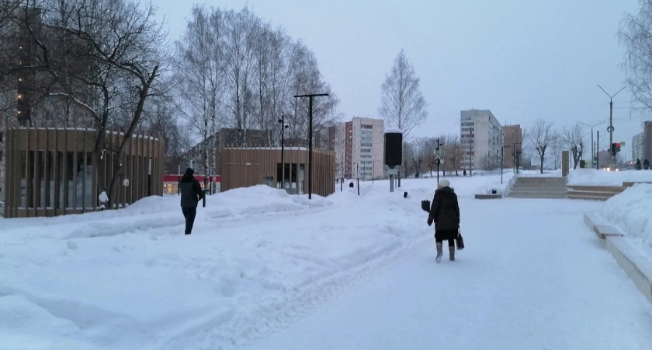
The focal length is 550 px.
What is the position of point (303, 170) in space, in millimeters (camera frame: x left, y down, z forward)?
(1443, -279, 35781)

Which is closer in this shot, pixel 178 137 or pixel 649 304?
pixel 649 304

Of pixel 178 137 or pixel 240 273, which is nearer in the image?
pixel 240 273

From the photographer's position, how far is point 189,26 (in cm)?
3859

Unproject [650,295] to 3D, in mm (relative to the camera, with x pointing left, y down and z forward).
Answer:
(-4322, 1596, 7297)

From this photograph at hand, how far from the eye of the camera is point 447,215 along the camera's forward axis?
1106 centimetres

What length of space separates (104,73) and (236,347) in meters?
22.6

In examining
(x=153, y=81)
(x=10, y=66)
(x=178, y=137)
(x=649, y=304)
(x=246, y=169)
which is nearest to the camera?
(x=649, y=304)

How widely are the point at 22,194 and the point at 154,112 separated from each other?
13.3 m

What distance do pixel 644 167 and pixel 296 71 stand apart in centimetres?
3829

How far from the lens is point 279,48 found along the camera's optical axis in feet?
136

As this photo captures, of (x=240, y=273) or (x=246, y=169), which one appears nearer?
(x=240, y=273)

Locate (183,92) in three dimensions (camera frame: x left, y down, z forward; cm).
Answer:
(972, -564, 3744)

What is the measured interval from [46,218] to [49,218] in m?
0.25

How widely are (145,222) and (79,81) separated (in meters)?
12.6

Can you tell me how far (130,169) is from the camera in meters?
25.1

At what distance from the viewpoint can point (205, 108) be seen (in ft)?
122

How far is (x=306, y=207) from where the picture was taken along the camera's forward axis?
24.6 m

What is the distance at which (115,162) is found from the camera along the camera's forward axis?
76.2 feet

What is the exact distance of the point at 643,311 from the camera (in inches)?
281

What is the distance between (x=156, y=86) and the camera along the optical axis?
27.6 meters

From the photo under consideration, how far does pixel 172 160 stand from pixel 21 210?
4271 cm

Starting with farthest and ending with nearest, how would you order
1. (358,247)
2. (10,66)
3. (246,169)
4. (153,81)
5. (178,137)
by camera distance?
(178,137) > (246,169) > (153,81) > (10,66) > (358,247)
